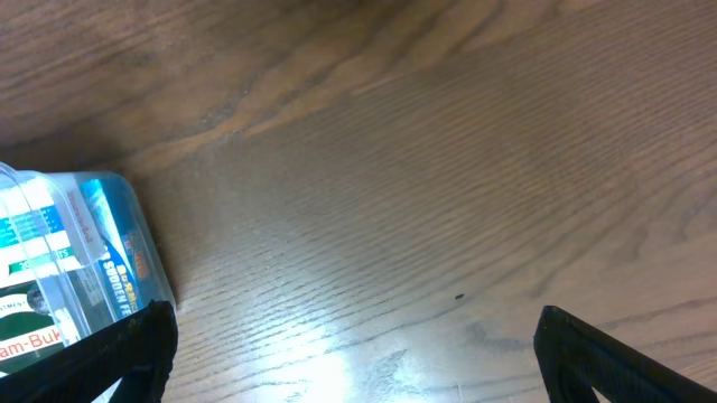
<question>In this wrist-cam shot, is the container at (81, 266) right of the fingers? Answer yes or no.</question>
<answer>No.</answer>
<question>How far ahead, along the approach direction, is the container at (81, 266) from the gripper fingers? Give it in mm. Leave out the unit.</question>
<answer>88</answer>
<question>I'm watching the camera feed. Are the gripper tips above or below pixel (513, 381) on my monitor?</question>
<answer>Above.</answer>
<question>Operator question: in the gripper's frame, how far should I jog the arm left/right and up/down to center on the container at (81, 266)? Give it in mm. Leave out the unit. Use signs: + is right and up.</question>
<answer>[-148, -42]</answer>
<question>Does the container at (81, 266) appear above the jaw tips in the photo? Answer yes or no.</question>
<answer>Yes.</answer>
